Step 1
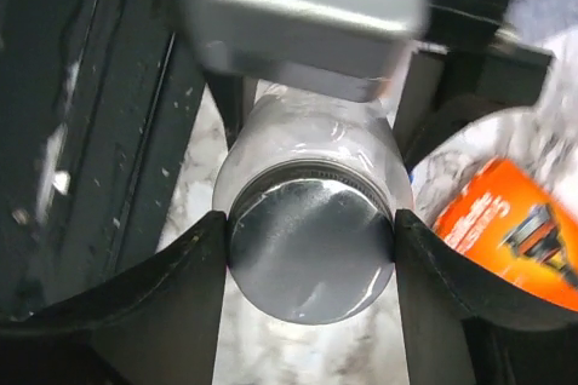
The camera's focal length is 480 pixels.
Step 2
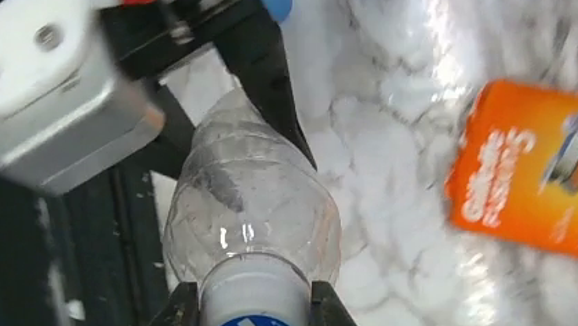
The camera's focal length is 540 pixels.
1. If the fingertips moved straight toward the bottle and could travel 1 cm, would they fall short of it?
Yes
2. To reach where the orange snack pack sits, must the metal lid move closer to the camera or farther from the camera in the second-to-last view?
Farther
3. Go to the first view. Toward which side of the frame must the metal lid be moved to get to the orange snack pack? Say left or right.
Right
